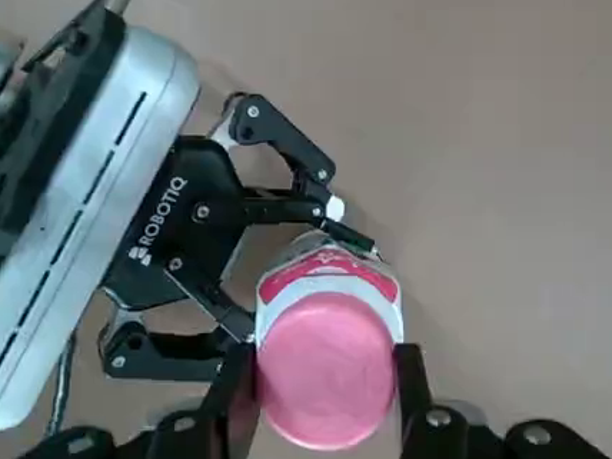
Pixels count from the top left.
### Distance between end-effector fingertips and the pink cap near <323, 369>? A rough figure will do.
17 millimetres

